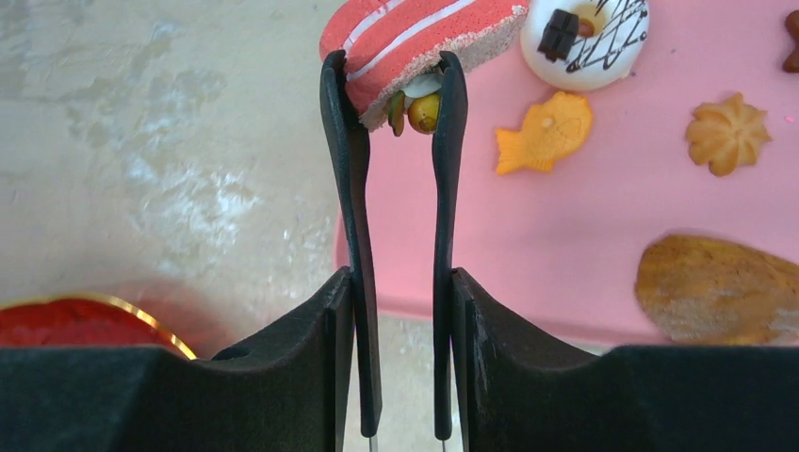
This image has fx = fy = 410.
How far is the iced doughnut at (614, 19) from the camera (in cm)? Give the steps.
Physical size ≈ 6.3 cm
Opposite edges: (521, 45), (643, 45)
Size in the image = 643 - 521 = 122 px
Distance = focal length × physical size / size in the image = 410 × 6.3 / 122 = 21.2 cm
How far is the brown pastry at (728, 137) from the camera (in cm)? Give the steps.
Physical size ≈ 3.7 cm
Opposite edges: (719, 104), (737, 166)
Size in the image = √((737 - 719)² + (166 - 104)²) = 65 px
Distance = focal length × physical size / size in the image = 410 × 3.7 / 65 = 23.3 cm
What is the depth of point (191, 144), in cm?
28.3
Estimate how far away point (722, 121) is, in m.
0.228
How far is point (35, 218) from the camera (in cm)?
29.9
